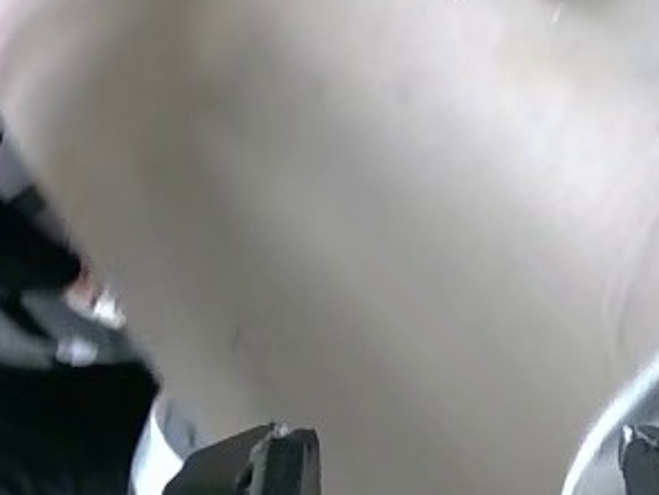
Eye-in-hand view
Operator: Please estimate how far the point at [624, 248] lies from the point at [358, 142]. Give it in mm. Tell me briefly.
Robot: Around 71 millimetres, point to point.
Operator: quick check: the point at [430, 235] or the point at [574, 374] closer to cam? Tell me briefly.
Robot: Looks like the point at [574, 374].
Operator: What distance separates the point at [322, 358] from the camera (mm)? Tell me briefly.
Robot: Looks like 197 millimetres.
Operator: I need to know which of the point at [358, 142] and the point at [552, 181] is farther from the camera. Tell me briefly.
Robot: The point at [358, 142] is further.
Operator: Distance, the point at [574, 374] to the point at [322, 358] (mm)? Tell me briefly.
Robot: 62 millimetres or so.
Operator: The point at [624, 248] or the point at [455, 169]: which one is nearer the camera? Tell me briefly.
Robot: The point at [624, 248] is the nearer one.
